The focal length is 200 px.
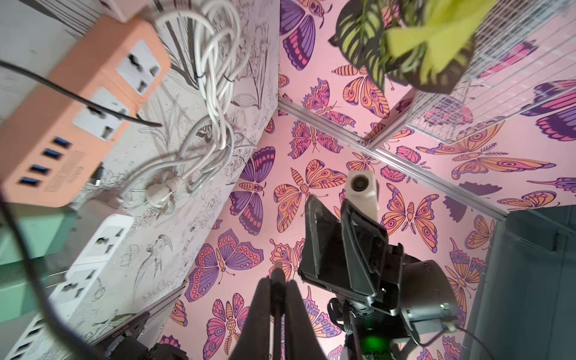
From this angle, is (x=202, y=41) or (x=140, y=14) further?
(x=202, y=41)

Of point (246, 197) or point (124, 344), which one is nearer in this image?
point (124, 344)

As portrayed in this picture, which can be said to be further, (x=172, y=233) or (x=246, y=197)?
(x=246, y=197)

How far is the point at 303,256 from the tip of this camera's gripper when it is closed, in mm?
116

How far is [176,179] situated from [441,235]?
2.917ft

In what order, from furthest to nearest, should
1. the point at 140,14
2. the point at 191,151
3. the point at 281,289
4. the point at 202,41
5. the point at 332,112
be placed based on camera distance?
the point at 332,112 > the point at 191,151 > the point at 202,41 > the point at 140,14 > the point at 281,289

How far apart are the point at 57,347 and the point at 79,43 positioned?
362mm

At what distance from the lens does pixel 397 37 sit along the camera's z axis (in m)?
0.207

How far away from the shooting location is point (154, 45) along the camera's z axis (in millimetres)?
179

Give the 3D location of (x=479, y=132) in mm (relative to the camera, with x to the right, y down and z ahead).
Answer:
(521, -106, 523)

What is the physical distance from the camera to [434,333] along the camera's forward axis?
22.4 cm

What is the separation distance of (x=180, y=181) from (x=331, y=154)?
0.607 meters

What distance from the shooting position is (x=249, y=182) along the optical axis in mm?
777

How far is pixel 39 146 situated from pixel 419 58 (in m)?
0.320

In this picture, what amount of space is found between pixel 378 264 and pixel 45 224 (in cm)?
28.8

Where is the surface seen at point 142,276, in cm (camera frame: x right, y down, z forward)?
(-27.3, 18.8, 40.4)

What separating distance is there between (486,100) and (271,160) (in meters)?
0.610

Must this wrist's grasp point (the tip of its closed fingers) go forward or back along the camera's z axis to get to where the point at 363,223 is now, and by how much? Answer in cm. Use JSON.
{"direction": "forward", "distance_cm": 9.4}

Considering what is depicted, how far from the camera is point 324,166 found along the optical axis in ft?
2.593

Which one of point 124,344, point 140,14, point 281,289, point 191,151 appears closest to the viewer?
point 281,289

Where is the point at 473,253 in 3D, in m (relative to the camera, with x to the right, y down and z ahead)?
(0.706, 0.260, 0.728)

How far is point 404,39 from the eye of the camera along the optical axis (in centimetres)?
20.4

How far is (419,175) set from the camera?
30.08 inches

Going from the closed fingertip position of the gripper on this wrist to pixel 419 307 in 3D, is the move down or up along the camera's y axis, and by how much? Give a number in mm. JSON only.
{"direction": "down", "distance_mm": 85}

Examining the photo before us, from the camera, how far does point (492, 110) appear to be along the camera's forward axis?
0.460 m

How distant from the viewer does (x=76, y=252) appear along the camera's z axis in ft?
0.671

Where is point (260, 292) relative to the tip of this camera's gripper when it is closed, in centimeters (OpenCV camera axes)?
(-0.7, -0.9, -1.8)
